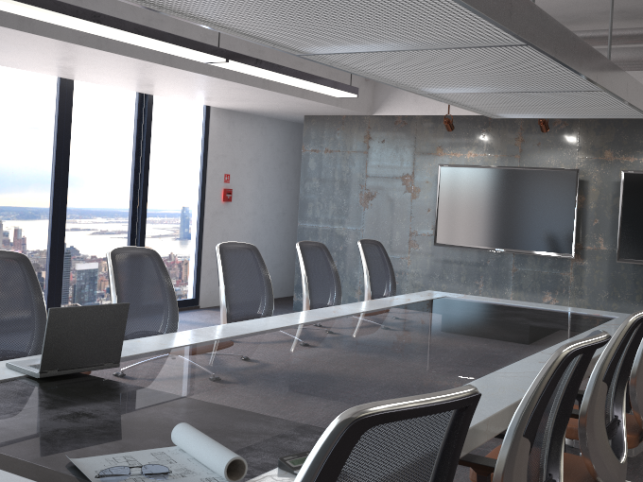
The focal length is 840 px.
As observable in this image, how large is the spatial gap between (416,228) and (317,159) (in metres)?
1.65

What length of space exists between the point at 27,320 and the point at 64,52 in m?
3.29

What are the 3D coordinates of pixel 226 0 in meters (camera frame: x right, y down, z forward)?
(-0.40, -1.01, 3.48)

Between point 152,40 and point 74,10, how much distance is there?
0.67m

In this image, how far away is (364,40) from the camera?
4.19 meters

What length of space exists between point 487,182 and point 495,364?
18.2 ft

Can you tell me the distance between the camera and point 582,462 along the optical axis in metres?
3.57

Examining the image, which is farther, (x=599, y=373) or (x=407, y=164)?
(x=407, y=164)

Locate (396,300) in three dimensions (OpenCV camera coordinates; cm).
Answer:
(57, 45, 644)

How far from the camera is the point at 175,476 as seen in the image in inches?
89.0

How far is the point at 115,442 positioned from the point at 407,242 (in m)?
7.75

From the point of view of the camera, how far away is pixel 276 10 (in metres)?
3.63

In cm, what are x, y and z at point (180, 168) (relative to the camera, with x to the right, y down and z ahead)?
(-172, -88, 1017)

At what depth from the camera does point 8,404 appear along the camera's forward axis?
2.87 meters

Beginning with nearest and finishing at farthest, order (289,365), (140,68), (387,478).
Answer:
(387,478) < (289,365) < (140,68)

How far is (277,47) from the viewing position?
448 cm

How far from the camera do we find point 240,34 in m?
4.19

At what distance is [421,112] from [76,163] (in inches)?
158

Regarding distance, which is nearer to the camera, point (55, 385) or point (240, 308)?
point (55, 385)

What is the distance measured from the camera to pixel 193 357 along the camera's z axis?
384 centimetres

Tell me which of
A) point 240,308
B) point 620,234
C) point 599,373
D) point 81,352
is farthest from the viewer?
point 620,234

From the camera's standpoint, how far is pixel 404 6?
3.40 metres
